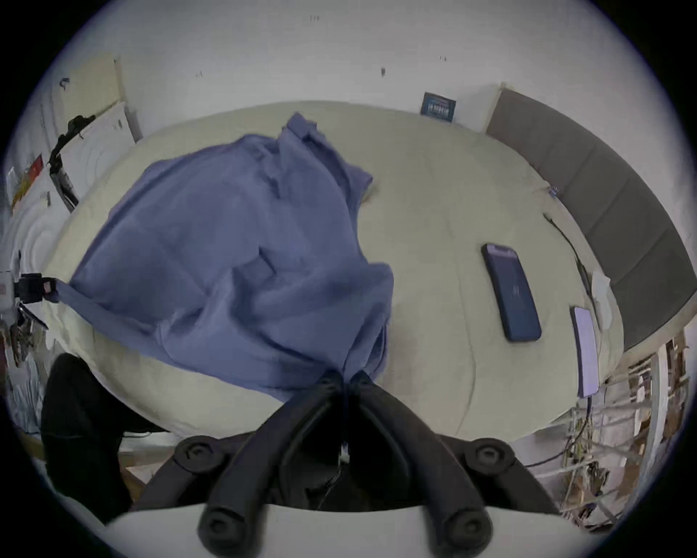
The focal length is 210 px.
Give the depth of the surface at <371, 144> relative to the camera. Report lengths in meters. roughly 0.408 meters
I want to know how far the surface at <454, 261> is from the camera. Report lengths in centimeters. roughly 24.7 centimeters
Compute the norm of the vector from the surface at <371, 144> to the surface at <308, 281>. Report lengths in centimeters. roughly 39.0 centimeters
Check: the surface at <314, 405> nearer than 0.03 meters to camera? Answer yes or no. no
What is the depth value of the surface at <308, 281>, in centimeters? roughly 19.5 centimeters
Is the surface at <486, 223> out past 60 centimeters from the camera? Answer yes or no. no
